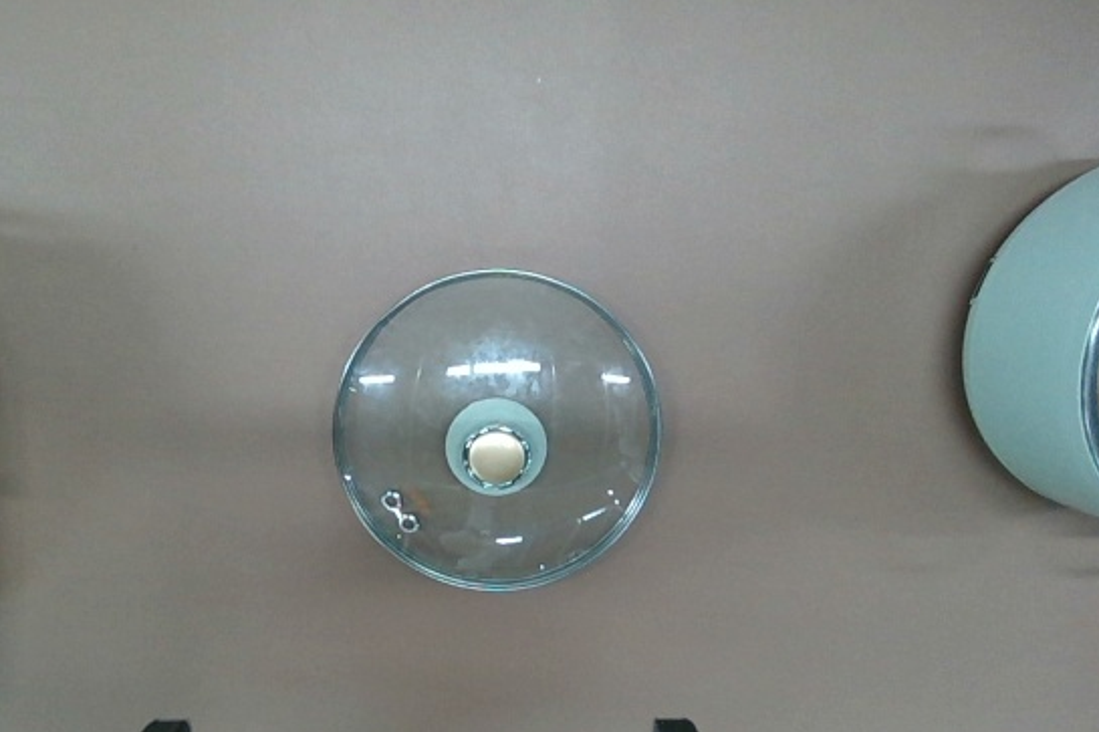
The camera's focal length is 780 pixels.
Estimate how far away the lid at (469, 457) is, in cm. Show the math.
Physical span: about 23.6 cm
Opposite edges: (383, 544), (611, 316)
Span in the image = sqrt((611 - 383)^2 + (544 - 316)^2) = 322 px
Distance = focal length * physical span / span in the image = 780 * 23.6 / 322 = 57.2 cm
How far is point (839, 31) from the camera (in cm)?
51.5
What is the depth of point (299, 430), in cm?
57.6
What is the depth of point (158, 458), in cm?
58.1
